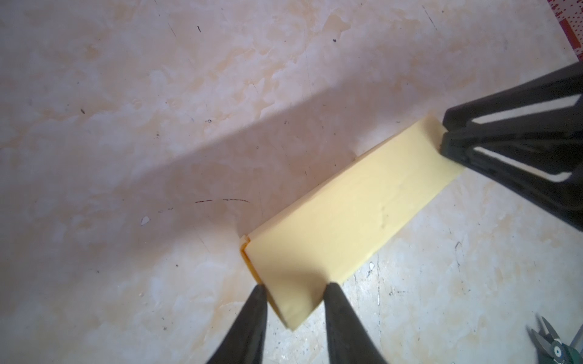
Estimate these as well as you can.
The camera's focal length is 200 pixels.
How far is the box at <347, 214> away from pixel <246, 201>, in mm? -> 117 millimetres
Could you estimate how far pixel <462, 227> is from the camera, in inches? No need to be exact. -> 10 inches
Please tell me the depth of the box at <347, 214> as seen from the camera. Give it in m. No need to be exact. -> 0.11 metres
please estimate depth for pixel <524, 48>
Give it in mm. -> 369 millimetres
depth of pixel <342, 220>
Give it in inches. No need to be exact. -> 4 inches
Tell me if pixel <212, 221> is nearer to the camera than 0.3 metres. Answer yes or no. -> Yes
